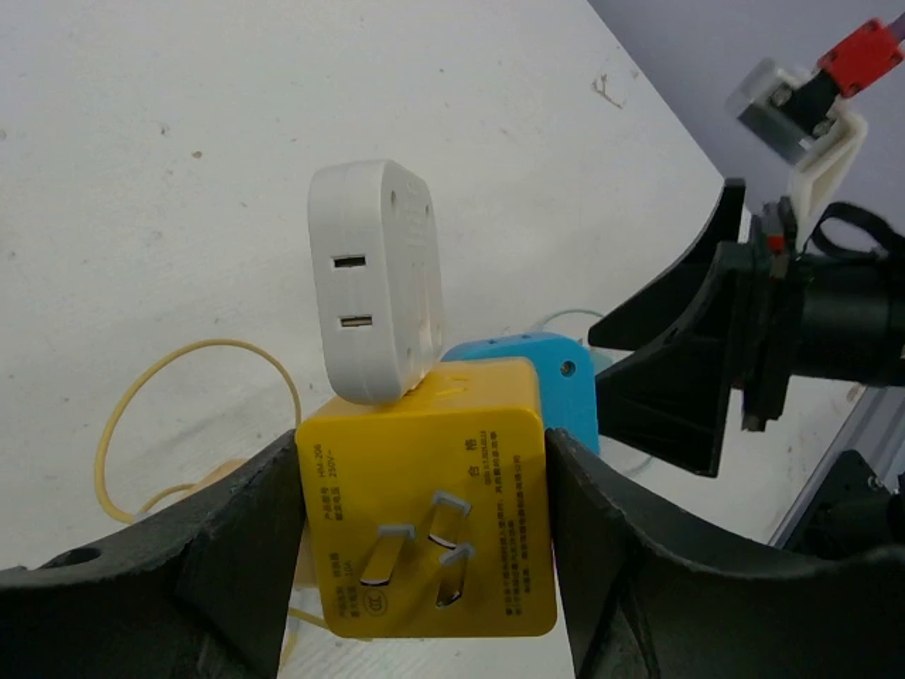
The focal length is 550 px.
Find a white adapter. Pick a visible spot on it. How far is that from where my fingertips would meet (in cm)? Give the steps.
Where the fingertips would meet: at (431, 435), depth ≈ 14.8 cm
White adapter: at (372, 227), depth ≈ 11.4 cm
Ahead = object depth - fingertip depth = 11.4 - 14.8 = -3.4 cm
Right of the fingertips ≈ -1.0 cm
Down from the fingertips ≈ -4.9 cm
Total distance = √(ahead² + right² + down²) = √((-3.4)² + (-1.0)² + (-4.9)²) = 6.0 cm
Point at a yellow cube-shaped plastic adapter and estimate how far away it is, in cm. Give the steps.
Location: (441, 467)
Opposite edges: (416, 389), (435, 636)
Size in pixels = √((435 - 416)² + (636 - 389)²) = 248 px
True size ≈ 6.0 cm
Depth = focal length × true size / size in pixels = 550 × 6.0 / 248 = 13.3 cm
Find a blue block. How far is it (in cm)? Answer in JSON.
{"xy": [563, 367], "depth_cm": 19.9}
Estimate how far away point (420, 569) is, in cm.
13.1
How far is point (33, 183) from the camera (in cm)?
32.5
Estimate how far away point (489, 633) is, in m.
0.131
